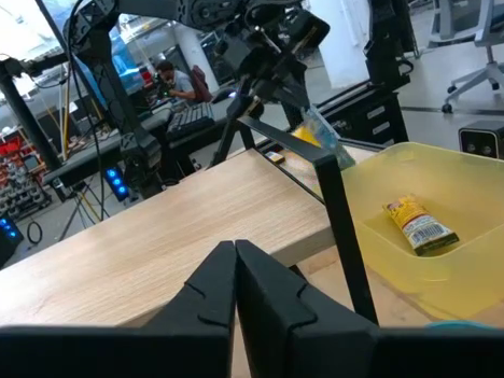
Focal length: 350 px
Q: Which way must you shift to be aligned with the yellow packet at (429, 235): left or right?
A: right
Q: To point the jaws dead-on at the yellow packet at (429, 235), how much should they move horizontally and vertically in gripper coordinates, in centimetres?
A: 20.5 cm right / 9.7 cm down
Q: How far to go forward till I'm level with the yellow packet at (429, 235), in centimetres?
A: ~20.2 cm
